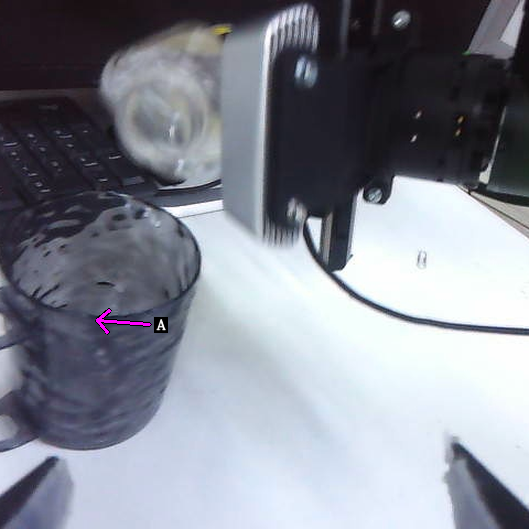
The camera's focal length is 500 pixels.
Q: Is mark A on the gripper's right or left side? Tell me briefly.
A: With respect to the fingers, mark A is located on the left.
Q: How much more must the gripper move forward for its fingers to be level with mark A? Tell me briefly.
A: To be level with mark A, the gripper must still advance 8.1 cm.
